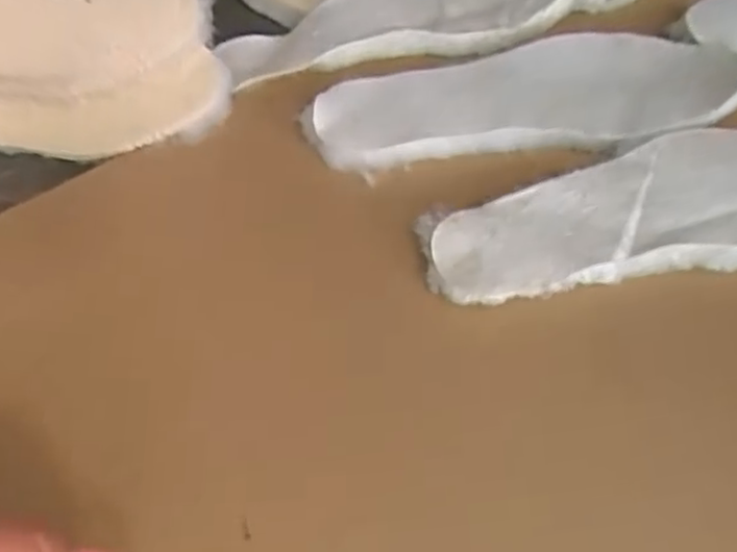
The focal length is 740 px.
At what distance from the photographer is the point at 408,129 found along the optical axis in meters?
0.464

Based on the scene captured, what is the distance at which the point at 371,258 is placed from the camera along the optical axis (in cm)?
43.0

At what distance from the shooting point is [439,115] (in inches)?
18.51

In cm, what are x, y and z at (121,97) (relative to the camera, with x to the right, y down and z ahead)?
(-16.2, -11.8, 49.0)

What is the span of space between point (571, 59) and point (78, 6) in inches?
12.37

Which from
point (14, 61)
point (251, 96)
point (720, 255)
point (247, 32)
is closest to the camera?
point (720, 255)

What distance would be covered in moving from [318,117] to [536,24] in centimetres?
18.2

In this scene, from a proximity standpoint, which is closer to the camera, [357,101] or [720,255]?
[720,255]

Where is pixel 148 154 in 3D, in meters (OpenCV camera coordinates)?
(-0.144, -0.080, 0.489)

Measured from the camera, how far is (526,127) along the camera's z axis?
0.464 m

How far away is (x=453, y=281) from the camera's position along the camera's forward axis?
0.398 meters

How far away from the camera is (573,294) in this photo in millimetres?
406

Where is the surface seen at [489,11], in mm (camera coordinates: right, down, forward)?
(88, -193, 537)

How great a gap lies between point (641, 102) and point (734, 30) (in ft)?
0.352

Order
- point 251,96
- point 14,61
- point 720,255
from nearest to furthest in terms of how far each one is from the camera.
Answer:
1. point 720,255
2. point 14,61
3. point 251,96

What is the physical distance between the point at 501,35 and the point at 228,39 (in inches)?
8.06

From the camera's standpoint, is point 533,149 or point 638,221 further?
point 533,149

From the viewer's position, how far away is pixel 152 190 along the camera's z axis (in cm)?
47.2

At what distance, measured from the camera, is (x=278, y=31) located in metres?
0.592

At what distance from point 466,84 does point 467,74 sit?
14mm

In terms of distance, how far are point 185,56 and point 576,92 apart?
0.835 ft

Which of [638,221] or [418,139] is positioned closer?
[638,221]

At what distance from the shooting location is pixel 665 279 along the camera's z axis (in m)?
0.402
